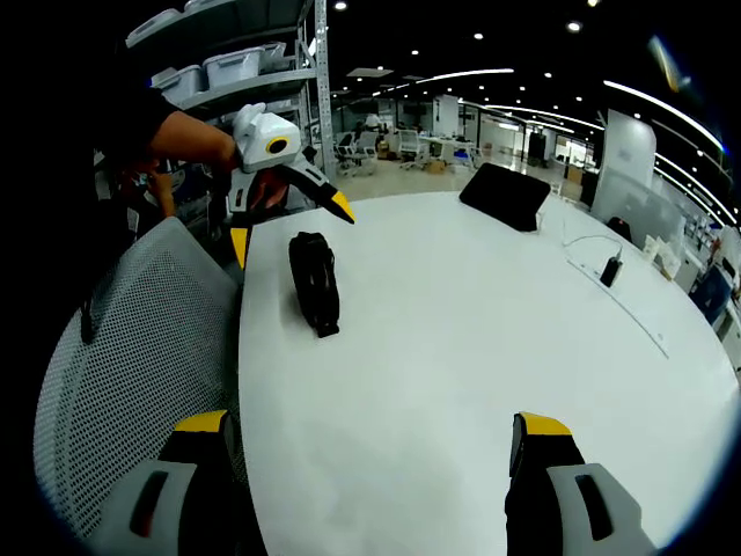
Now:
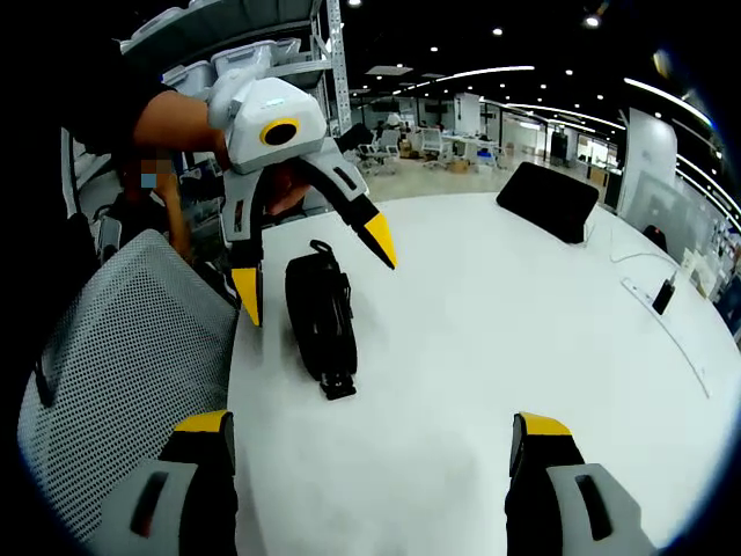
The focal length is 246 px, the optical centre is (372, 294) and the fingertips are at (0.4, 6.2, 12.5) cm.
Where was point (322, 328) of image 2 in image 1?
[316, 280]
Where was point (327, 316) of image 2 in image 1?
[319, 272]
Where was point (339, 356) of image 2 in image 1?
[328, 302]
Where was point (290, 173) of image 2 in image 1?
[274, 176]
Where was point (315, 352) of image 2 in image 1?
[310, 300]
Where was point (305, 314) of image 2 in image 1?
[303, 269]
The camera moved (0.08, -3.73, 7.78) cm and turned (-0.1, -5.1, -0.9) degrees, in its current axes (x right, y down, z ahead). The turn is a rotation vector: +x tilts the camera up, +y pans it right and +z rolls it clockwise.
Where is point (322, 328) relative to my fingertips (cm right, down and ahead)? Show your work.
Match in image 1: (316, 280)
Lens distortion: small
Corrected for the turn = (316, 280) rotated by (0.1, 5.1, 0.9) degrees = (339, 279)
Shift in y = 279 - 328 = -49 px
Pixels from centre = 279 - 294 = -15 px
Depth = (focal length × move down - pixels from centre × move ahead) / shift = (246 × (-3.73) - (-15) × 7.78) / (-49) = (-917.58 - (-116.7)) / (-49) = -800.88 / (-49) = 16.3 cm
Right of the camera = (x - centre x) × depth / focal length = (322 - 372) × 16.3 / 246 = -3.3 cm
Down from the camera = (y - centre y) × depth / focal length = (328 - 294) × 16.3 / 246 = 2.3 cm
Offset = (right, down, depth) - fingertips = (-3.3, 2.3, 16.3) - (0.4, 6.2, 12.5) = (-3.7, -3.9, 3.8) cm
Between the fingers? no
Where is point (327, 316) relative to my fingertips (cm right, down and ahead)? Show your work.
Match in image 1: (319, 272)
Lens distortion: small
Corrected for the turn = (319, 272) rotated by (0.1, 5.1, 0.9) degrees = (342, 271)
Shift in y = 271 - 316 = -45 px
Pixels from centre = 271 - 294 = -23 px
Depth = (focal length × move down - pixels from centre × move ahead) / shift = (246 × (-3.73) - (-23) × 7.78) / (-45) = (-917.58 - (-178.94)) / (-45) = -738.64 / (-45) = 16.4 cm
Right of the camera = (x - centre x) × depth / focal length = (327 - 372) × 16.4 / 246 = -3.0 cm
Down from the camera = (y - centre y) × depth / focal length = (316 - 294) × 16.4 / 246 = 1.5 cm
Offset = (right, down, depth) - fingertips = (-3.0, 1.5, 16.4) - (0.4, 6.2, 12.5) = (-3.4, -4.7, 3.9) cm
Between the fingers? no
